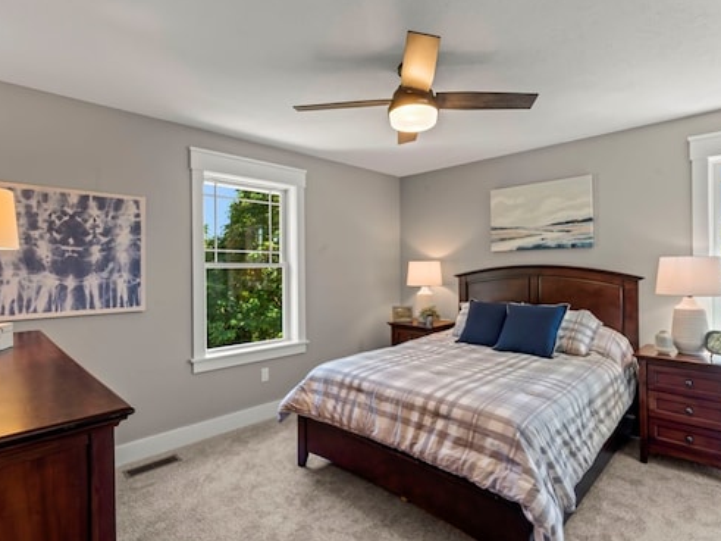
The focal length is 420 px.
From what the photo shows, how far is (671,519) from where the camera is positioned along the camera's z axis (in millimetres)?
2258

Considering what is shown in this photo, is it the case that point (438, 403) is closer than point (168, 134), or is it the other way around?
point (438, 403)

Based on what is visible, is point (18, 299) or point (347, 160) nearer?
point (18, 299)

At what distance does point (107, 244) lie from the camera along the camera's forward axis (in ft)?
9.54

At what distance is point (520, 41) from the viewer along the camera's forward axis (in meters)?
2.04

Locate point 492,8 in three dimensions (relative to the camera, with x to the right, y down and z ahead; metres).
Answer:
(0.57, -1.13, 1.77)

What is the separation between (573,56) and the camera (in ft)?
7.20

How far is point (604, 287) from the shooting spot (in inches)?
138

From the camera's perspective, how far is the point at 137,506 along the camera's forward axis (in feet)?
8.06

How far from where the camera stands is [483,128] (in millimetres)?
3351

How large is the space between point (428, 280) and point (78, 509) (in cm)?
371

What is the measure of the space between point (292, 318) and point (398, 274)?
1590mm

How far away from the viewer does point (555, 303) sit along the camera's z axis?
3761 mm

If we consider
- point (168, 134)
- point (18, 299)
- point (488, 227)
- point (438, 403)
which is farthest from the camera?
point (488, 227)

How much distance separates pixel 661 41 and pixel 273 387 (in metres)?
3.69

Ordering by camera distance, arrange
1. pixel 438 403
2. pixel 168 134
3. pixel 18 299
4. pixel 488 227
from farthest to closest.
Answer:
pixel 488 227 → pixel 168 134 → pixel 18 299 → pixel 438 403

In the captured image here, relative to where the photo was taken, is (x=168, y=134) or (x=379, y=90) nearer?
(x=379, y=90)

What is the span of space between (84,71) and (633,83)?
3232 mm

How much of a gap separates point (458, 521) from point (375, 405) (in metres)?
0.69

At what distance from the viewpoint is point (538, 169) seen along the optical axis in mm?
3944

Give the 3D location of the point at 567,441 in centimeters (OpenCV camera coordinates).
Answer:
(101, 83, 206)

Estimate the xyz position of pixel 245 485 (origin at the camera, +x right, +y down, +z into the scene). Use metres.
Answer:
(-0.71, 1.33, 2.67)

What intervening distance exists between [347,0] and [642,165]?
2.84m
